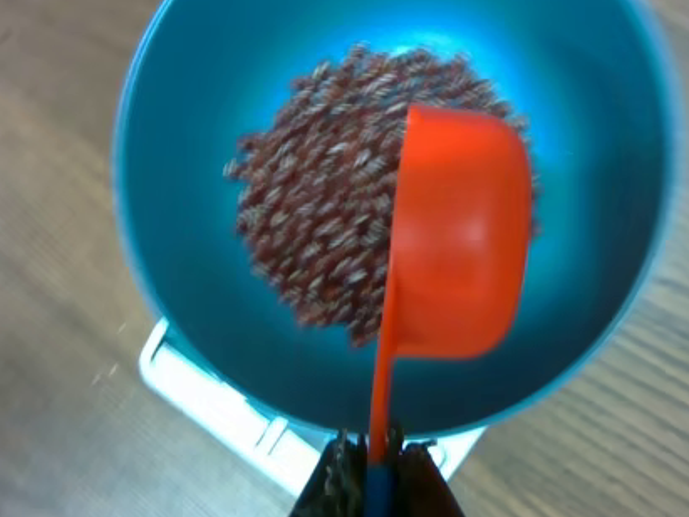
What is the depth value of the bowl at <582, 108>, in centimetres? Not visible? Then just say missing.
18.2
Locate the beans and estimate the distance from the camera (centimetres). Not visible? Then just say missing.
<314, 190>, 21.6 centimeters
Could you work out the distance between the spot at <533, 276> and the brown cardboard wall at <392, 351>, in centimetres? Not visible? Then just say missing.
missing
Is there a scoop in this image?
Yes.
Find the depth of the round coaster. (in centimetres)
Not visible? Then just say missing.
missing
